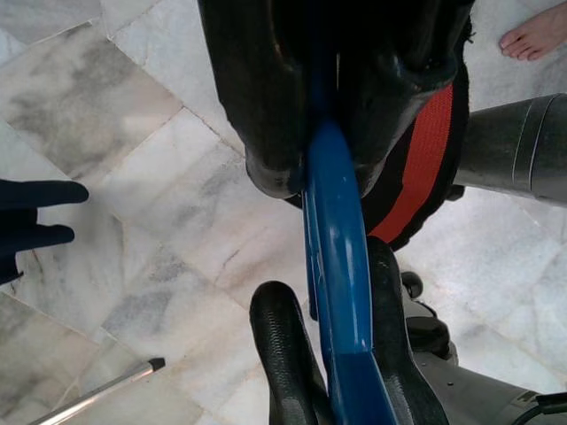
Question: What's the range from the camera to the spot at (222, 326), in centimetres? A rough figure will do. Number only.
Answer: 84

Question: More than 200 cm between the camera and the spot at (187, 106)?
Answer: No

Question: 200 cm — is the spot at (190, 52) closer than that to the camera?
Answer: Yes

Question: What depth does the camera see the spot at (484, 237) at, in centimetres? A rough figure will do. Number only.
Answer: 79

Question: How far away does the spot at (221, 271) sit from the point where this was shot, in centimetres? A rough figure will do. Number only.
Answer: 83

